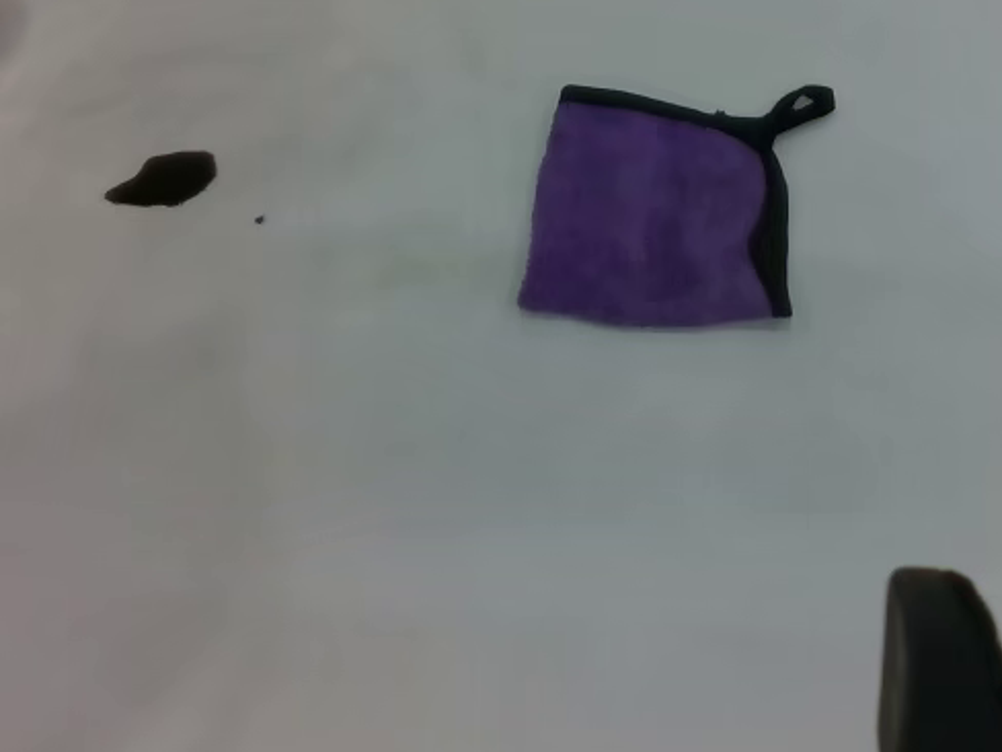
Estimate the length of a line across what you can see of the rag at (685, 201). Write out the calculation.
Real size: about 11.5 cm
Endpoints: (539, 178), (786, 217)
Size in the image = sqrt((786 - 539)^2 + (217 - 178)^2) = 250 px
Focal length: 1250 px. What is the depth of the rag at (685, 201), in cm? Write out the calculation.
Distance = focal length * real size / size in the image = 1250 * 11.5 / 250 = 57.5 cm
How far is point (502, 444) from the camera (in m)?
0.513
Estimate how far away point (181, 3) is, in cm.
63.5
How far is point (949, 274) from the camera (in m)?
0.552
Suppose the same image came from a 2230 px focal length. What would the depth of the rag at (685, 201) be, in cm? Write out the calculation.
Distance = focal length * real size / size in the image = 2230 * 11.5 / 250 = 102.6 cm
